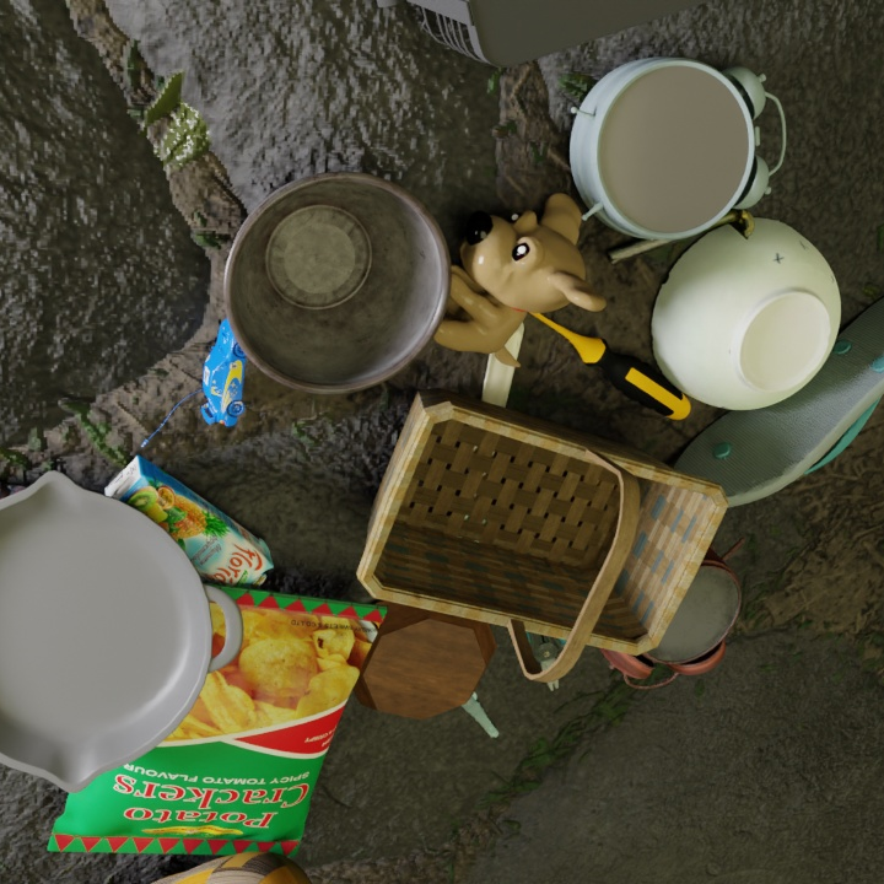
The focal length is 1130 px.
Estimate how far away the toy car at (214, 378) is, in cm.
74.7
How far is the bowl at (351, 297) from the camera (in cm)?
72.9
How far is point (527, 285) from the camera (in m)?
0.71
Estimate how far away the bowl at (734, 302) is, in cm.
87.0
